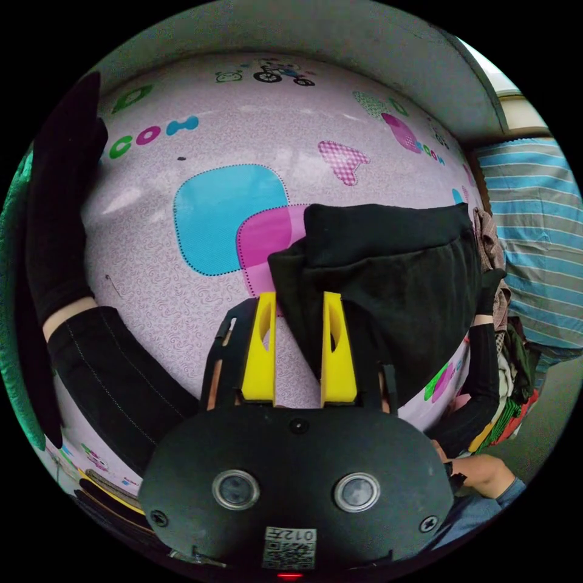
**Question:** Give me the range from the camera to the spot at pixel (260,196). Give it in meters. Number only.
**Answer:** 0.188

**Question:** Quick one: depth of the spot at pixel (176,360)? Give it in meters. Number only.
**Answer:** 0.174

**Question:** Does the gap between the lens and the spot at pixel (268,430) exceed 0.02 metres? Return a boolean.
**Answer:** true

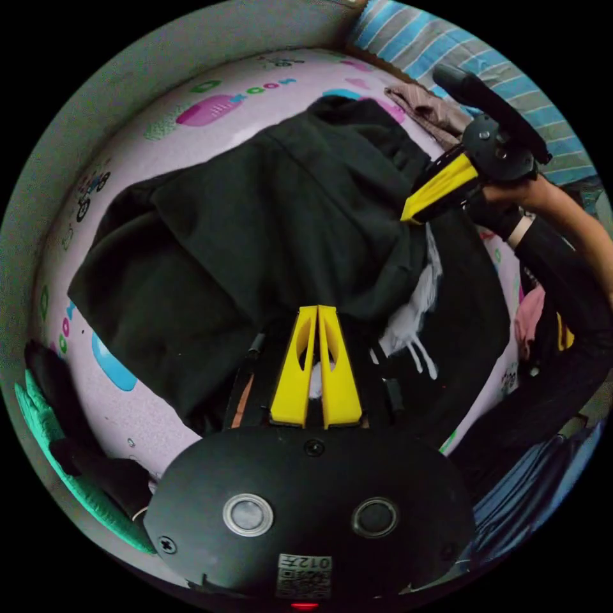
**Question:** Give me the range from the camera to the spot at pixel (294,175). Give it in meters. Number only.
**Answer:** 0.175

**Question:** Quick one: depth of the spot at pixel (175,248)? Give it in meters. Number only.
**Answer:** 0.162

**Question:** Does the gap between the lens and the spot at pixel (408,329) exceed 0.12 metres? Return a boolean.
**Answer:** true

